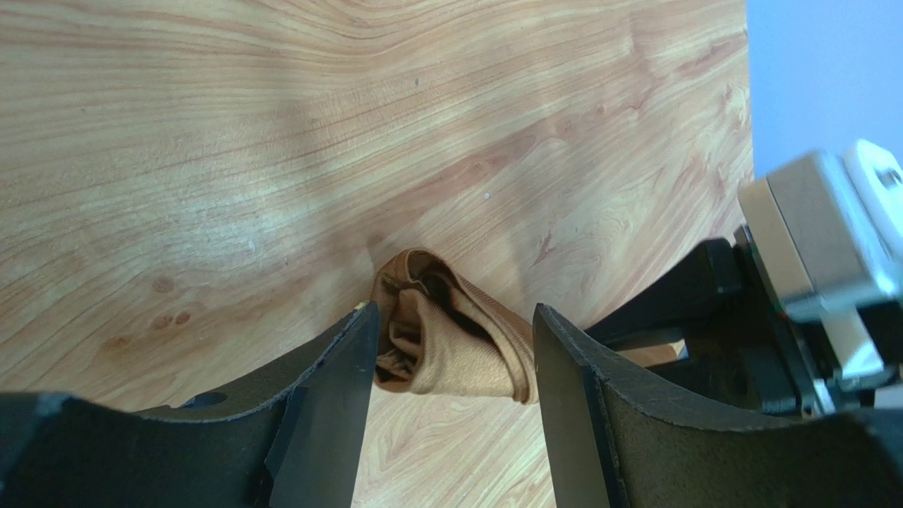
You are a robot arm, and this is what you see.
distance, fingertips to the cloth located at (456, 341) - 28 millimeters.
